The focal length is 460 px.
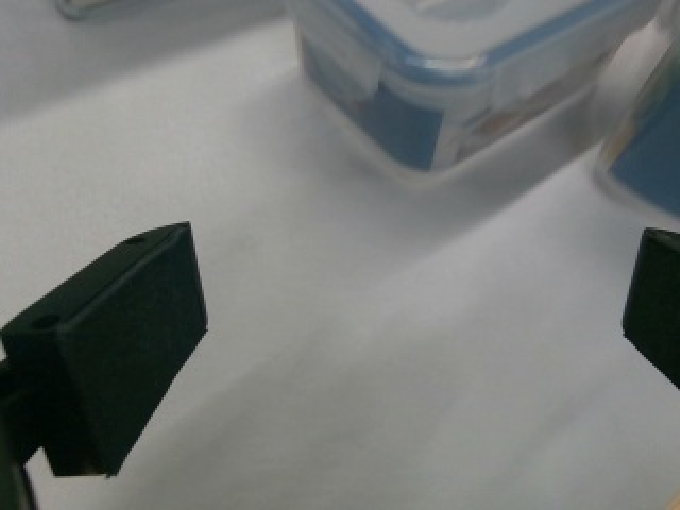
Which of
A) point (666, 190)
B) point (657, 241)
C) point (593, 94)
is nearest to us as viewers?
point (657, 241)

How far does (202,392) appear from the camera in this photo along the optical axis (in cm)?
12.6

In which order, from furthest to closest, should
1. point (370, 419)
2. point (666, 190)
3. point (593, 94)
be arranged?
1. point (593, 94)
2. point (666, 190)
3. point (370, 419)

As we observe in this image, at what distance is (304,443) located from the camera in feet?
0.39

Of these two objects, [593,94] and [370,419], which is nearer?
[370,419]

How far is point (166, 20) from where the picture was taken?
0.21 metres

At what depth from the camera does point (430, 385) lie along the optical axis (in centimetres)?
12.6

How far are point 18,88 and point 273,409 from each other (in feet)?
0.53

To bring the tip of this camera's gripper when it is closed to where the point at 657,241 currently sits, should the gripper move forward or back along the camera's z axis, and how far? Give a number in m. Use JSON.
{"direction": "back", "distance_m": 0.032}

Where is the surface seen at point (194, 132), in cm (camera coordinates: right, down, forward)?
(-5.3, -4.5, 17.5)

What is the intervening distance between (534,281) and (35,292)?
0.15 m

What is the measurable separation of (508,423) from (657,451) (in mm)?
41

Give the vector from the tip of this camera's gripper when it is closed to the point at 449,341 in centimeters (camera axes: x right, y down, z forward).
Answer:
(1.2, 2.3, 2.3)

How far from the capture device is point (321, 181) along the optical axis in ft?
0.54

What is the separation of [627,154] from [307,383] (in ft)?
0.43

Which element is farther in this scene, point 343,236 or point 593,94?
point 593,94

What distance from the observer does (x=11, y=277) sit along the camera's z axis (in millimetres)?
145

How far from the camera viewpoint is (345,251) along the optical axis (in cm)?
14.9

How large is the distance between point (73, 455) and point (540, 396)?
0.11 meters

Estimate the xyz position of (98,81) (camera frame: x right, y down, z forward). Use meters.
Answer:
(-0.094, -0.068, 0.189)

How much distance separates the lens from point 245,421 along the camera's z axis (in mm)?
122

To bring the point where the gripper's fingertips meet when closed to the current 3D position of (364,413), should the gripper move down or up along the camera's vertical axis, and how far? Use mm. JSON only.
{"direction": "down", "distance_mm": 40}

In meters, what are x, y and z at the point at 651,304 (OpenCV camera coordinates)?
(0.057, 0.009, 0.079)

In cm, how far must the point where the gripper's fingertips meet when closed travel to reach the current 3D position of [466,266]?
4.1

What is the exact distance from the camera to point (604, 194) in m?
0.16

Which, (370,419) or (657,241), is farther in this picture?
(370,419)

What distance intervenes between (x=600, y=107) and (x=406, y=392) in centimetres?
15.0
